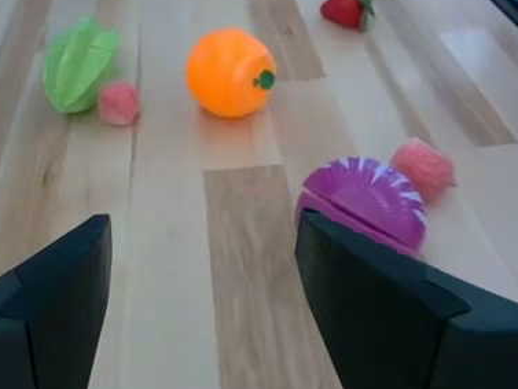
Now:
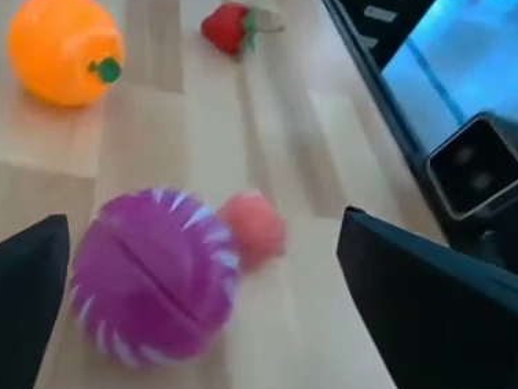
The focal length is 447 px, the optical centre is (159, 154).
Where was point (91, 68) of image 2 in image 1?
[254, 83]
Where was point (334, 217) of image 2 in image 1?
[497, 144]
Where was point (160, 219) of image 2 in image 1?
[353, 179]
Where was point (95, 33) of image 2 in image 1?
[252, 57]
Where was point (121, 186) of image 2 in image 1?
[303, 164]
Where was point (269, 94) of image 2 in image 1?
[402, 50]
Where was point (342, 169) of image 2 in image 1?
[494, 98]
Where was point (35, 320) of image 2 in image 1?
on the gripper
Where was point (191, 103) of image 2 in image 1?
[335, 82]
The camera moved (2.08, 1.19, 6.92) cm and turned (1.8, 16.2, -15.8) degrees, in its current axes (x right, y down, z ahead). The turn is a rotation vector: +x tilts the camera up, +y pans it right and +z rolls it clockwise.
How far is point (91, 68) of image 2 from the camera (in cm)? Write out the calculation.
Same point in image 1: (254, 83)
Lens distortion: small
Without the rotation = (254, 83) rotated by (-1.8, -16.2, 15.8) degrees = (141, 109)
Shift in x = 141 - 91 = 50 px
Pixels from centre = 141 - 159 = -18 px
Depth = (focal length · move right - pixels from centre · move ahead) / shift = (447 · 2.08 - (-18) · 6.92) / 50 = (929.76 - (-124.56)) / 50 = 1054.32 / 50 = 21.1 cm
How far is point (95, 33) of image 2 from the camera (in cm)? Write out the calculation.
Same point in image 1: (252, 57)
Lens distortion: small
Without the rotation = (252, 57) rotated by (-1.8, -16.2, 15.8) degrees = (146, 85)
Shift in y = 85 - 33 = 52 px
Pixels from centre = 85 - 154 = -69 px
Depth = (focal length · move down - pixels from centre · move ahead) / shift = (447 · 1.19 - (-69) · 6.92) / 52 = (531.93 - (-477.48)) / 52 = 1009.41 / 52 = 19.4 cm
